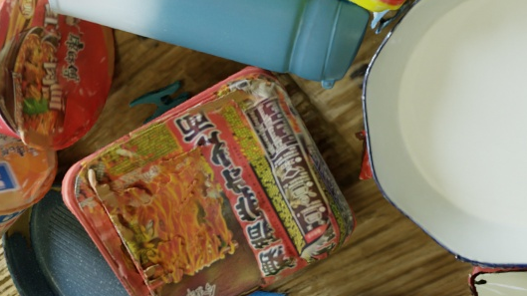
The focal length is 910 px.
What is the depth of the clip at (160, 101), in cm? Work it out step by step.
Opposite edges: (130, 107), (182, 80)
True span ≈ 4.8 cm
Span in pixels = √((182 − 130)² + (107 − 80)²) = 59 px
Depth = focal length × true span / span in pixels = 910 × 4.8 / 59 = 74.0 cm
